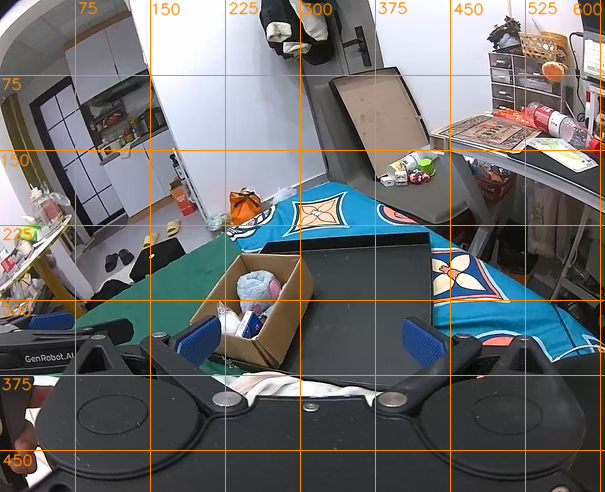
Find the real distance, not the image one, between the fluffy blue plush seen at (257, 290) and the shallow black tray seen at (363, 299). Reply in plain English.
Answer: Straight-line distance, the fluffy blue plush seen at (257, 290) to the shallow black tray seen at (363, 299): 0.205 metres.
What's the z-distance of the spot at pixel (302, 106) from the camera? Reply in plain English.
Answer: The camera depth at the spot at pixel (302, 106) is 1.748 metres.
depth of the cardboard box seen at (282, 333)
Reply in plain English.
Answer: The camera depth at the cardboard box seen at (282, 333) is 0.451 metres.
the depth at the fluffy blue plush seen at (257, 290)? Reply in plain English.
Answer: In this image, the depth of the fluffy blue plush seen at (257, 290) is roughly 0.528 metres.
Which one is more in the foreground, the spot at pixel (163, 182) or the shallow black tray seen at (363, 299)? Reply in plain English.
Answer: In the depth comparison of the spot at pixel (163, 182) and the shallow black tray seen at (363, 299), the closer one is the shallow black tray seen at (363, 299).
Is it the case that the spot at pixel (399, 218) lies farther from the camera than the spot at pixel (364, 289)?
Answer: yes
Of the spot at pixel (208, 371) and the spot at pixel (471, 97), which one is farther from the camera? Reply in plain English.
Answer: Of the spot at pixel (471, 97) and the spot at pixel (208, 371), the one with the larger depth is the spot at pixel (471, 97).
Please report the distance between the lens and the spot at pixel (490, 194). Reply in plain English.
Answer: The photo places the spot at pixel (490, 194) at a depth of 0.672 metres.
